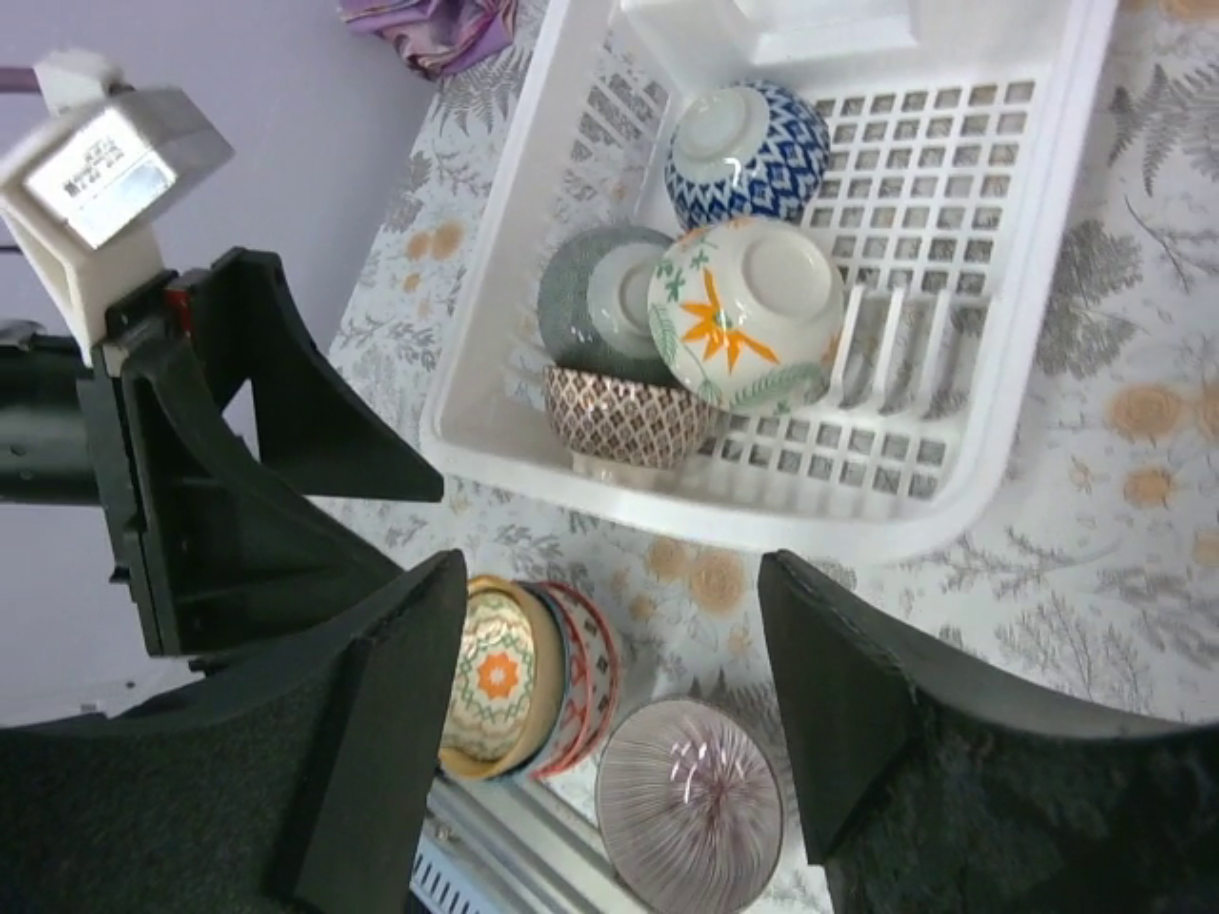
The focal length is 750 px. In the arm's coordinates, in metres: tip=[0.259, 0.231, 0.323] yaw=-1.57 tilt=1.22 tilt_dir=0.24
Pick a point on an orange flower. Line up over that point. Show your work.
Orange flower: pixel (719, 336)
Spot straight below the gripper: (936, 631)
Offset right in the picture ≈ -0.072 m
Offset up in the picture ≈ 0.151 m
Picture right, in the arm's axes = (cos(yaw), sin(yaw)) = (cos(-1.57), sin(-1.57)) = (0.001, -1.000)
Picture up, in the arm's axes = (-sin(yaw), cos(yaw)) = (1.000, 0.001)
Move = offset right × picture right + offset up × picture up = -0.072 × (0.001, -1.000) + 0.151 × (1.000, 0.001) = (0.151, 0.072) m
New position = tip + move = (0.259, 0.231) + (0.151, 0.072) = (0.410, 0.303) m
Distance to move = √(0.151² + 0.072²) = 0.167 m
Lined up already (within 0.02 m)? 0.167 ≥ 0.02, so no
